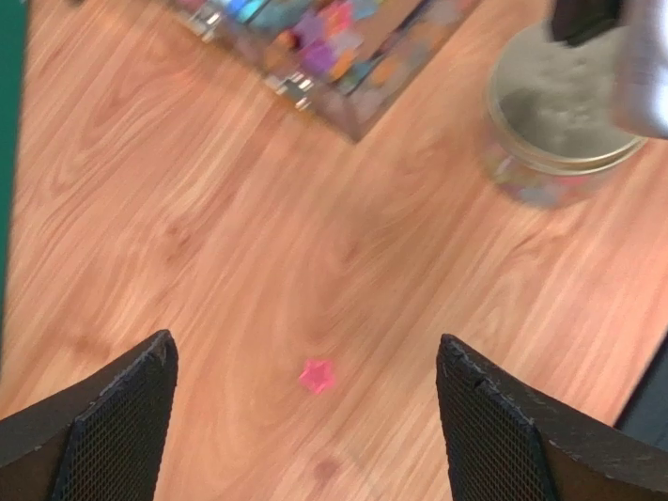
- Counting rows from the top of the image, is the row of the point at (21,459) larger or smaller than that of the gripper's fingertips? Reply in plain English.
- The row number is larger for the point at (21,459).
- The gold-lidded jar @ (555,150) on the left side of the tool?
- no
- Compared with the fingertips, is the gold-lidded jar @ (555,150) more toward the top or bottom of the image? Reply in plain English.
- The gold-lidded jar @ (555,150) is closer to the top edge than the fingertips.
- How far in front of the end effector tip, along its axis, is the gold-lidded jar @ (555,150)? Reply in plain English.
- Only counting the approach direction, the gold-lidded jar @ (555,150) is forward of the fingertip plane by 15.5cm.
